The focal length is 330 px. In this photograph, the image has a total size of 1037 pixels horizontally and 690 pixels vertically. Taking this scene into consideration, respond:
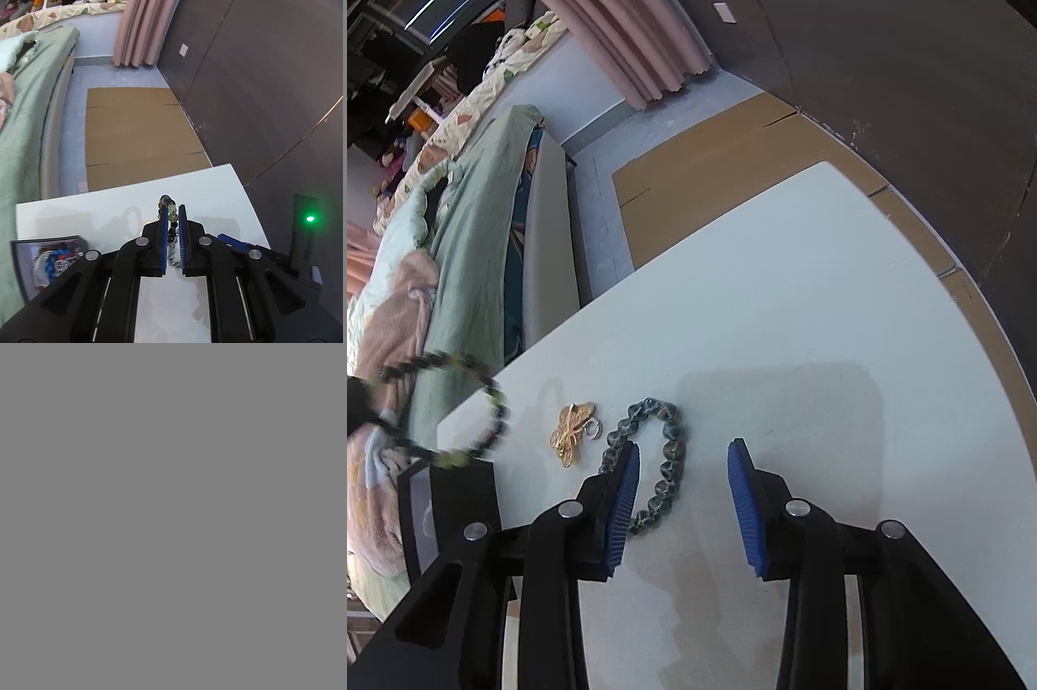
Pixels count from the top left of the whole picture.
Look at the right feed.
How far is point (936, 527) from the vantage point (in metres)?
0.090

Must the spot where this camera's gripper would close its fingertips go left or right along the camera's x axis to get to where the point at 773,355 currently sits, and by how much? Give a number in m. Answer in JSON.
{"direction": "right", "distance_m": 0.041}

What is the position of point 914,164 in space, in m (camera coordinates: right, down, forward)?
(0.462, -0.381, 0.484)

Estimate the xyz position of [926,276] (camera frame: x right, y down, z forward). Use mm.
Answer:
(112, -34, 124)

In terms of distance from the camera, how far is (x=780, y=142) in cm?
81.1

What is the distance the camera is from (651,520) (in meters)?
0.145

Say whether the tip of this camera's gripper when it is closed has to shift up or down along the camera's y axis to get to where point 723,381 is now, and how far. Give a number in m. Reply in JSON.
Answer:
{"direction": "up", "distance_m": 0.026}

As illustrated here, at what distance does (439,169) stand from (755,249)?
3.506ft

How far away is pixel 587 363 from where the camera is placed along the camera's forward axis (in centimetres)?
20.3

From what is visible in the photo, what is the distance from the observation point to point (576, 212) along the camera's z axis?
3.696 ft

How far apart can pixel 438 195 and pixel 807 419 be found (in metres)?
0.997

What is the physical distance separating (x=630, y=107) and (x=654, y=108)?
129 mm

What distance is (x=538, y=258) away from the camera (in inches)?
26.51

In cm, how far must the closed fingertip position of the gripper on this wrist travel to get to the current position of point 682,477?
3.1

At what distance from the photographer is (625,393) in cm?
18.1

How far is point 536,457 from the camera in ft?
0.649

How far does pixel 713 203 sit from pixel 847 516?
0.857m

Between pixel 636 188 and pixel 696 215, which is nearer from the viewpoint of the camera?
pixel 696 215

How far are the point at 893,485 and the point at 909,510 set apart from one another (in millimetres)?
14

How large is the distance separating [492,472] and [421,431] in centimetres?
22.5

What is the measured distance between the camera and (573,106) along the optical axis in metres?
1.174

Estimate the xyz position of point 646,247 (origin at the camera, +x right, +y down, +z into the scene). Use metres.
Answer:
(-0.124, -0.275, 0.887)

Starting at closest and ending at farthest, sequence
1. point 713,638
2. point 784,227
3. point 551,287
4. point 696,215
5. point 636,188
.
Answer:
1. point 713,638
2. point 784,227
3. point 551,287
4. point 696,215
5. point 636,188

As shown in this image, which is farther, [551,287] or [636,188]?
[636,188]

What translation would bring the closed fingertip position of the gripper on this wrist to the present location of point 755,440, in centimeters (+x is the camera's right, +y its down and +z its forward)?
(3.1, -0.1, 1.4)

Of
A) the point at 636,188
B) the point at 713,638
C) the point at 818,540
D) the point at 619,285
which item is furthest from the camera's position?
the point at 636,188
